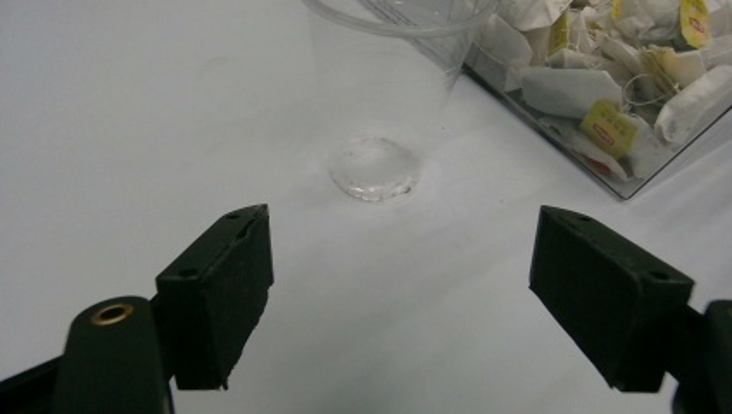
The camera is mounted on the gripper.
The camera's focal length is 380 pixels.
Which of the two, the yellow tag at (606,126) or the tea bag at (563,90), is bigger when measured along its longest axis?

tea bag

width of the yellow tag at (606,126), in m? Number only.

0.018

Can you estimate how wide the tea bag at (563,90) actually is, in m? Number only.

0.025

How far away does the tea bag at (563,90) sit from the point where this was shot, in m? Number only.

0.206

